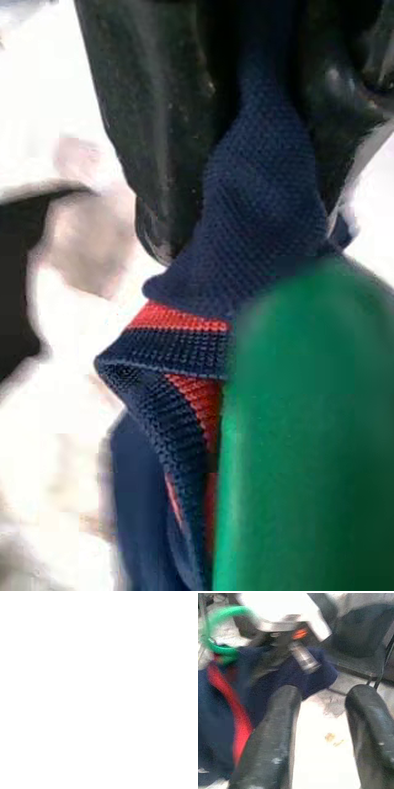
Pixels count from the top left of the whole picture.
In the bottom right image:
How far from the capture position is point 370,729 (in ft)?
0.215

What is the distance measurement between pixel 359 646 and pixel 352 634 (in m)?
0.061

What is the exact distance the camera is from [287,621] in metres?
0.160

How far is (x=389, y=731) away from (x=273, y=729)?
0.039 metres

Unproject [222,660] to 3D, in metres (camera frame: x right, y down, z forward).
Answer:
(-0.082, -0.034, 0.216)

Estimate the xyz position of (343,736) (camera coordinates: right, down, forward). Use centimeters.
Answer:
(25.2, 24.0, 98.8)

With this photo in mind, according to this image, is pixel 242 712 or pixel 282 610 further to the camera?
pixel 242 712

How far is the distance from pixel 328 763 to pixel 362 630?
2.041 ft

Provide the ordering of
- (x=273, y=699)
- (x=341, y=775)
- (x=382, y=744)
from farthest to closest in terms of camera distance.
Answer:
(x=341, y=775) > (x=273, y=699) > (x=382, y=744)

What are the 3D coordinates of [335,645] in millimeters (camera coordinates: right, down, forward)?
(188, -213, 877)

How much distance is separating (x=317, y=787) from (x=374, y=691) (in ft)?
2.752

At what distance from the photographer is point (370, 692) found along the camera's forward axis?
84mm

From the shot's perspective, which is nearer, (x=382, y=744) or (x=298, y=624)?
(x=382, y=744)

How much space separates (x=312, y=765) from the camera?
0.871m

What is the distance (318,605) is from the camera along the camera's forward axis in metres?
0.194

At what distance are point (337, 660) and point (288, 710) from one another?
31.52 inches

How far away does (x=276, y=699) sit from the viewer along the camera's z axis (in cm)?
8.3

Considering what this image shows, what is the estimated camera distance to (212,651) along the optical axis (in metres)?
0.206

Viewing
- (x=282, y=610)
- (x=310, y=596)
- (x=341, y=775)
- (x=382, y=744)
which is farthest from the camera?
(x=341, y=775)

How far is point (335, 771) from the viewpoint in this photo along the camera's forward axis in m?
0.862

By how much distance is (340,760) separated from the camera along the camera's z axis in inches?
35.32

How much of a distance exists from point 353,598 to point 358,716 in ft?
0.603
